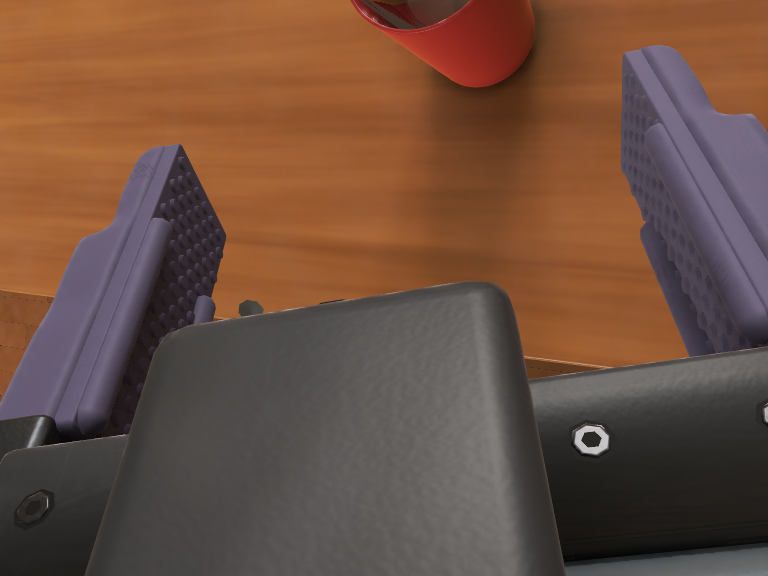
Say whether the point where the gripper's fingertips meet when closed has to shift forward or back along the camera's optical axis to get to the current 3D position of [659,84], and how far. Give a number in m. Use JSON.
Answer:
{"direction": "back", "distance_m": 0.028}

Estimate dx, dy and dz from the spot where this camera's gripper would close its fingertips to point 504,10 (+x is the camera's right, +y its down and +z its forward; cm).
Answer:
(5.0, -9.4, 15.4)

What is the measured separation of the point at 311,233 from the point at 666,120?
31.8cm

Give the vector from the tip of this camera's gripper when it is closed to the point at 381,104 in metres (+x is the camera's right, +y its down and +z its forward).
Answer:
(-0.006, -0.078, 0.252)

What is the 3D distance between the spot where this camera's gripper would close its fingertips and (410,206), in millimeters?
242

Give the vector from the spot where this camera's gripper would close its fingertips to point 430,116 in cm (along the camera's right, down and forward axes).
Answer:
(2.2, -6.8, 23.9)

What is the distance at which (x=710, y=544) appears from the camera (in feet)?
0.20

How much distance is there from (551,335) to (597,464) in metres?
0.30

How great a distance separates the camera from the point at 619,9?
35.5cm

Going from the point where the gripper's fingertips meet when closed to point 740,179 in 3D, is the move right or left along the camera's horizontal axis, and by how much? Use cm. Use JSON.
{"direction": "right", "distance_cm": 4.9}

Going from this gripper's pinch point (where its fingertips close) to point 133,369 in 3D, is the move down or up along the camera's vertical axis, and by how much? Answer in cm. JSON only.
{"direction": "down", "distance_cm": 4.4}

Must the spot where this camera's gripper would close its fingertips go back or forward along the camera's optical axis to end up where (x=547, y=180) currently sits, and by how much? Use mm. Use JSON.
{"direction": "forward", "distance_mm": 210}

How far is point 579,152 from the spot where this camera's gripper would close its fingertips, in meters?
0.23

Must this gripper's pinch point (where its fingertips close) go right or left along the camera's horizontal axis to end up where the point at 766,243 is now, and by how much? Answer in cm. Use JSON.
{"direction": "right", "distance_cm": 4.7}

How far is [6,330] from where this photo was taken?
1.84 m

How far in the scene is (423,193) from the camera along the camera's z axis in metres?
0.39

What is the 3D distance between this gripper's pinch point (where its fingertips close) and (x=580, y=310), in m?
0.23

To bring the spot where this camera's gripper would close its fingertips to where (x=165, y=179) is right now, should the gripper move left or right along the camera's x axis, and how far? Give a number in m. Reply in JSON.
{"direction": "left", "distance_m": 0.050}

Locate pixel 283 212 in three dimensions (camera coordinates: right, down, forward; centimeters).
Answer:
(-6.3, -4.7, 43.1)

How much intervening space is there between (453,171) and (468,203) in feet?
0.07
